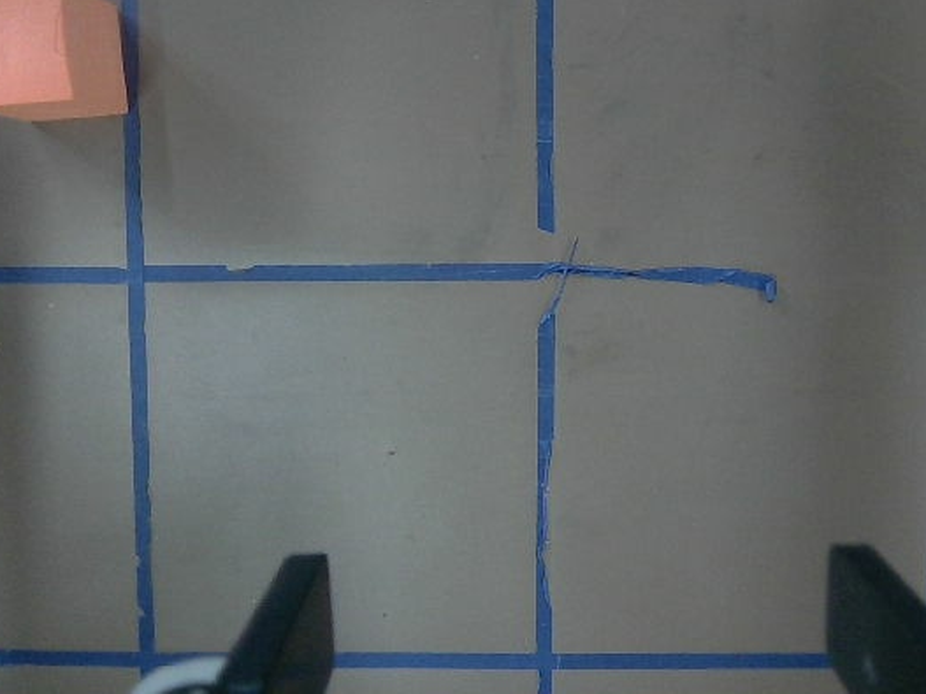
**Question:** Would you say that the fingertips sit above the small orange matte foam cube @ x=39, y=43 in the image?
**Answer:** No.

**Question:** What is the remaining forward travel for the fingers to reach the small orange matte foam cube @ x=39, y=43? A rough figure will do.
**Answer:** Approx. 27 cm.

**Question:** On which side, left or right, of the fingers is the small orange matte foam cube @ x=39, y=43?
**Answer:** Left.

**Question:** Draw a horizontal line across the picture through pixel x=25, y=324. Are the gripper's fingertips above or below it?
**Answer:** Below.

